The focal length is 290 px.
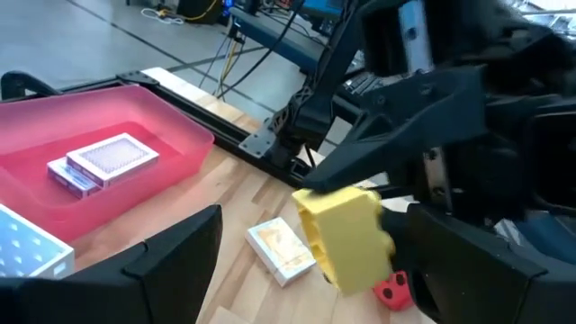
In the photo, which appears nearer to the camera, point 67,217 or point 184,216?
point 67,217

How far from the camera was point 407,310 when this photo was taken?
1.442 feet

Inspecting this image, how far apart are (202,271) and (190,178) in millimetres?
415

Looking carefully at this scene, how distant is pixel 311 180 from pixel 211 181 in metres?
0.41

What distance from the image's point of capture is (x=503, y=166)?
133 millimetres

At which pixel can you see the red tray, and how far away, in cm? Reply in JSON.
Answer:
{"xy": [172, 135], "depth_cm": 51.5}

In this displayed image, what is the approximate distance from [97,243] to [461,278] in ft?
1.23

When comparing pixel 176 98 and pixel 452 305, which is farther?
pixel 176 98

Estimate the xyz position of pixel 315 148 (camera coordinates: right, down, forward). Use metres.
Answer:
(0.049, -0.033, 0.577)

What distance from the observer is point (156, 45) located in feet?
10.03

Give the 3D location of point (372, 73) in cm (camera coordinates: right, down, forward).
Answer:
(4.7, -5.2, 16.6)

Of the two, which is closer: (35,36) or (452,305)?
(452,305)

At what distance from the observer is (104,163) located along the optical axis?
383 millimetres

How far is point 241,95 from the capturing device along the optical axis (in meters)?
2.76

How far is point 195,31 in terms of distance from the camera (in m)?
3.98

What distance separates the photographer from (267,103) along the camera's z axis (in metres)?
2.81

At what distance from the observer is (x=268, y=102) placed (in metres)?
2.86

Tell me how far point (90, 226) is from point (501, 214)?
388mm
